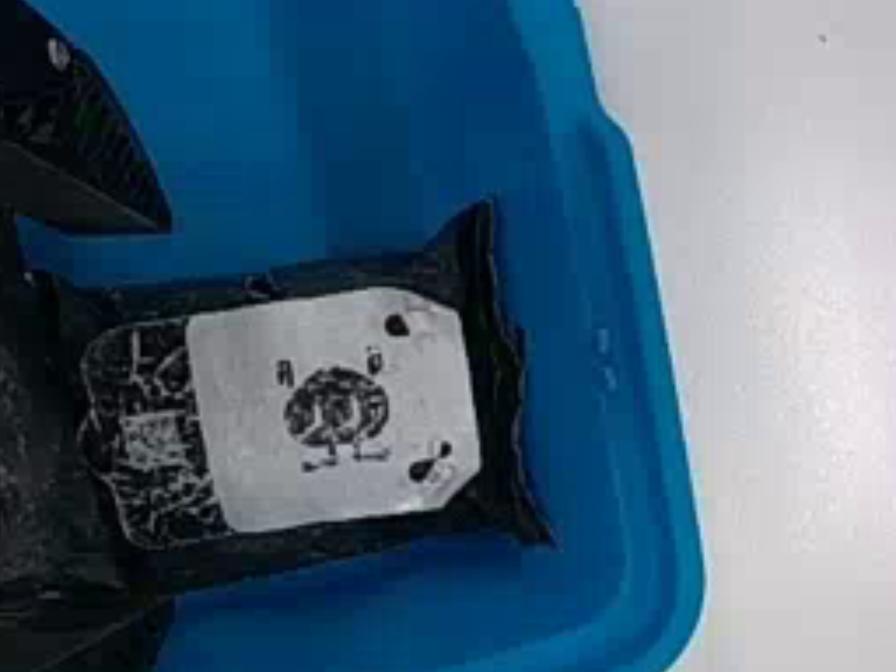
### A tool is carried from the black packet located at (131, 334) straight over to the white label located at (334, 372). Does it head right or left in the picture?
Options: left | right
right

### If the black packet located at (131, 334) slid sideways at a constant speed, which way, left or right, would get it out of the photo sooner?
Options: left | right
left

